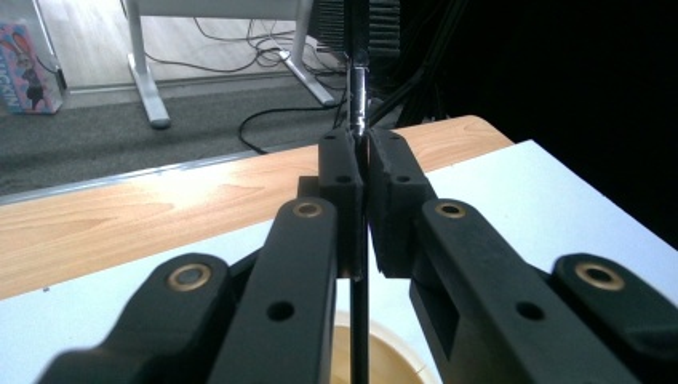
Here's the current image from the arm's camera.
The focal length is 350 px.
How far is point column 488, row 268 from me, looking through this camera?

6.2 centimeters

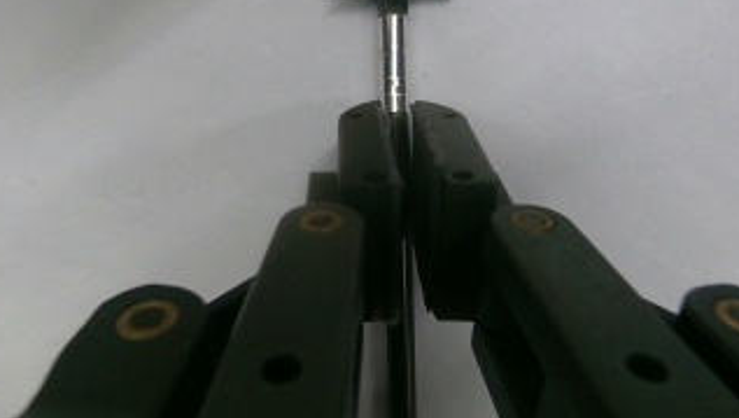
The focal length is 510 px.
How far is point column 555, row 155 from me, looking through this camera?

11.0 centimeters

